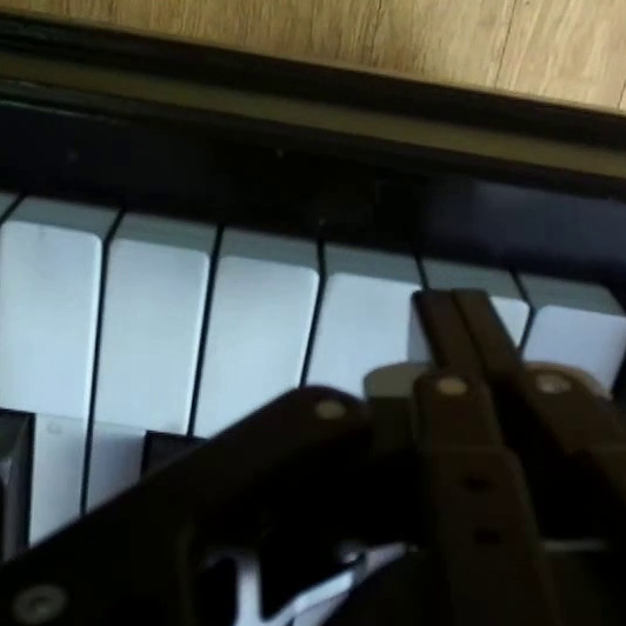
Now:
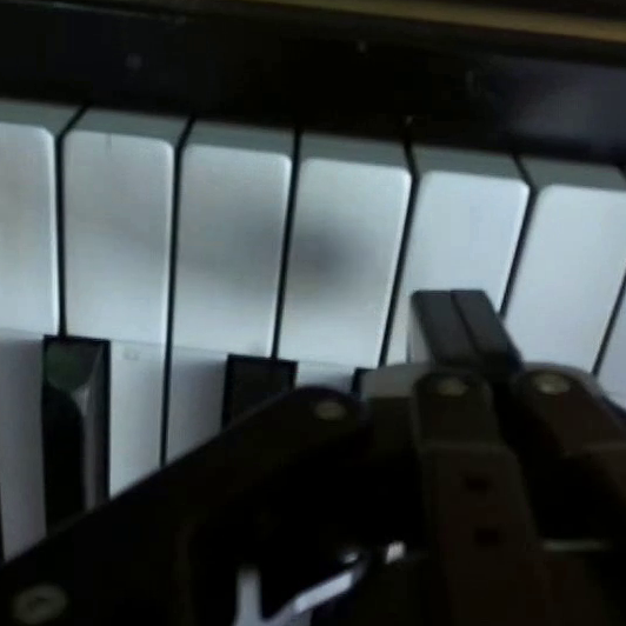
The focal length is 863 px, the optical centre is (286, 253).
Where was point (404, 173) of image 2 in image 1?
[313, 272]
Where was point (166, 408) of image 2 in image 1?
[86, 480]
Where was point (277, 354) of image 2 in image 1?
[192, 433]
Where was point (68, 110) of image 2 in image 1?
[7, 197]
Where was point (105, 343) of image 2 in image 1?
[30, 416]
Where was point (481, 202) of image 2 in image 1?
[383, 302]
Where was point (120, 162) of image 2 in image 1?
[52, 250]
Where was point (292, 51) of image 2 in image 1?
[217, 154]
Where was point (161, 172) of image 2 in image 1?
[90, 260]
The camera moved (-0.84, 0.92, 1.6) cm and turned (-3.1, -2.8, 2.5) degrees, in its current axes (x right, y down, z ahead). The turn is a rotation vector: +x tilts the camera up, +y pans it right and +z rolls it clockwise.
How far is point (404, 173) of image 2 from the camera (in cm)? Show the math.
Match in image 1: (313, 272)
Lens distortion: small
Corrected for the turn = (313, 272) rotated by (3.1, 2.8, -2.5) degrees = (355, 223)
Shift in y = 223 - 173 = 50 px
Pixels from centre = 223 - 253 = -30 px
Depth = (focal length * move down - pixels from centre * move ahead) / shift = (863 * 0.92 - (-30) * 1.6) / 50 = (793.96 - (-48)) / 50 = 841.96 / 50 = 16.8 cm
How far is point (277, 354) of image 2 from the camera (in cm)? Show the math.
Match in image 1: (192, 433)
Lens distortion: small
Corrected for the turn = (192, 433) rotated by (3.1, 2.8, -2.5) degrees = (242, 387)
Shift in x = 242 - 277 = -35 px
Pixels from centre = 242 - 286 = -44 px
Depth = (focal length * move right - pixels from centre * move ahead) / shift = (863 * (-0.84) - (-44) * 1.6) / (-35) = (-724.92 - (-70.4)) / (-35) = -654.52 / (-35) = 18.7 cm
